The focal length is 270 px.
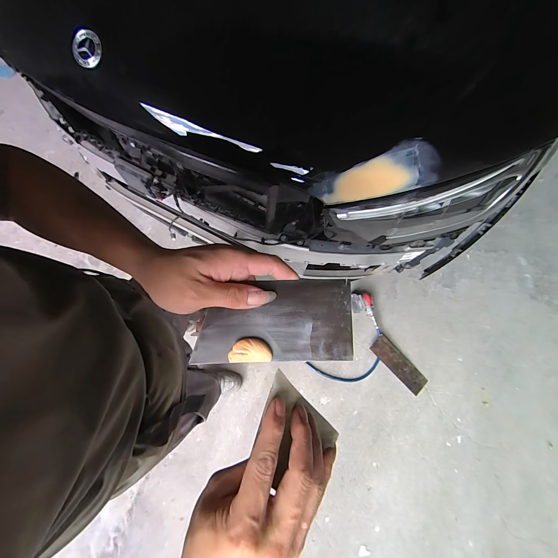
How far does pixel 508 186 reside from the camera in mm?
636

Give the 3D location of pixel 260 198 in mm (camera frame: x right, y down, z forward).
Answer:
(-63, -279, 936)

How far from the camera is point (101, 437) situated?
10.43 inches

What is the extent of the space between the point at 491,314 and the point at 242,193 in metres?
1.44

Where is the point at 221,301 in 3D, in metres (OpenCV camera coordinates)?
(-0.049, 0.020, 0.231)

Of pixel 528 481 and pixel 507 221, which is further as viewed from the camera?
pixel 507 221

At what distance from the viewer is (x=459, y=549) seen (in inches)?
43.63

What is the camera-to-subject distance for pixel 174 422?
41.1 centimetres

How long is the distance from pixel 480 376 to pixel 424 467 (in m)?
0.52

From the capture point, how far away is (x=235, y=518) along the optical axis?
0.18 m

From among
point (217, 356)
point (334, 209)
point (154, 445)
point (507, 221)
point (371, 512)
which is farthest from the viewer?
point (507, 221)

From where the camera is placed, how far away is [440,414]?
1.26 metres

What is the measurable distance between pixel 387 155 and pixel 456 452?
54.60 inches

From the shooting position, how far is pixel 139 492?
44.59 inches

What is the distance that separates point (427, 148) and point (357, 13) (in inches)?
9.81

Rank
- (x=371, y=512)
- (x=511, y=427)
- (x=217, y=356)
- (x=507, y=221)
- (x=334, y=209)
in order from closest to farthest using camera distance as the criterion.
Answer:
1. (x=217, y=356)
2. (x=334, y=209)
3. (x=371, y=512)
4. (x=511, y=427)
5. (x=507, y=221)

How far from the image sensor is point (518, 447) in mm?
1234

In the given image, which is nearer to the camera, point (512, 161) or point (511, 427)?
point (512, 161)

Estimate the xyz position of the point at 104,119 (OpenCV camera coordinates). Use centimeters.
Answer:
(-40.8, -37.2, 62.7)

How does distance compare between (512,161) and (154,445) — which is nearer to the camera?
(154,445)

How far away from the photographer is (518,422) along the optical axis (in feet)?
4.13

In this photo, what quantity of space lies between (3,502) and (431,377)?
4.918 ft

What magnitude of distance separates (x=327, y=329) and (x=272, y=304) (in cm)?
5.5
